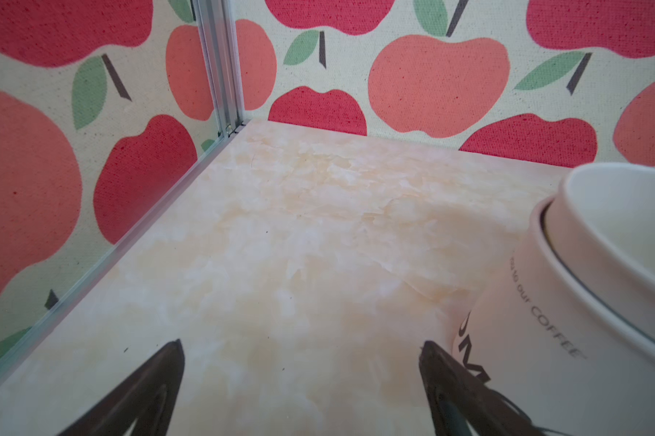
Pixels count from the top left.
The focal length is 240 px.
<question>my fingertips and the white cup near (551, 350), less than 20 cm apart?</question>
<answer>Yes</answer>
